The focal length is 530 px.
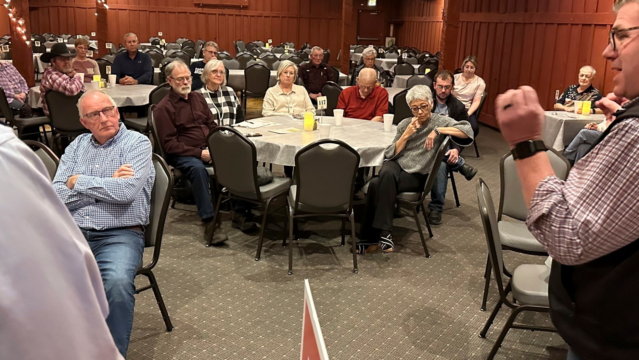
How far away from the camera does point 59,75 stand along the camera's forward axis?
17.6ft

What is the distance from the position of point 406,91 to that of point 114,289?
4894 millimetres

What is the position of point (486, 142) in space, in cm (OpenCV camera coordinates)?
(251, -56, 798)

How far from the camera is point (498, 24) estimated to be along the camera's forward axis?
9.77 metres

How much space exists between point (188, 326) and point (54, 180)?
106 centimetres

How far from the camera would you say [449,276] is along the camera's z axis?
369 centimetres

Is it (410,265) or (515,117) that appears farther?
(410,265)

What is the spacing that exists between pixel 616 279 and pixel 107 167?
93.3 inches

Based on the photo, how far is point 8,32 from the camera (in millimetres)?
19941

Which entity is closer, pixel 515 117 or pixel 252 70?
pixel 515 117

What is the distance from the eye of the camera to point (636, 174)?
1171 mm

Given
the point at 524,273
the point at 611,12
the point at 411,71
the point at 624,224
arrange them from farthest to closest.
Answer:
the point at 411,71, the point at 611,12, the point at 524,273, the point at 624,224

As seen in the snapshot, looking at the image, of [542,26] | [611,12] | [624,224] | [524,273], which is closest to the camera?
[624,224]

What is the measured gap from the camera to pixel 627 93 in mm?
1338

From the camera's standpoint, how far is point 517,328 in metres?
2.74

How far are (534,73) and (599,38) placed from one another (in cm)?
147

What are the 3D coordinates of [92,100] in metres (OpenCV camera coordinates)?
(-1.21, -0.43, 2.84)

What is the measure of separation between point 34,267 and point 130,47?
760cm

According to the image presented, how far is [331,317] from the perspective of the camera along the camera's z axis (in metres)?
3.10

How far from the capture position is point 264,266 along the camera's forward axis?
374 cm

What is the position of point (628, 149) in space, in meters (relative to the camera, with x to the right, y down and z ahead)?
(0.69, -0.07, 1.19)

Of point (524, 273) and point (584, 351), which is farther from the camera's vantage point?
point (524, 273)

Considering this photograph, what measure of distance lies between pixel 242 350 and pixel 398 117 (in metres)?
4.10
